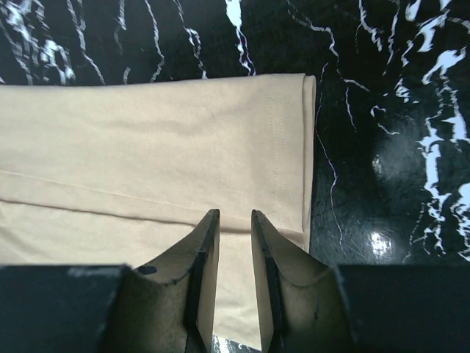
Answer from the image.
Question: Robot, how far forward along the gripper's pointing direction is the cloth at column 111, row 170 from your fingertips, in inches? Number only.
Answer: 4.1

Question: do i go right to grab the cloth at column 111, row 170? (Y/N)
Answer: N

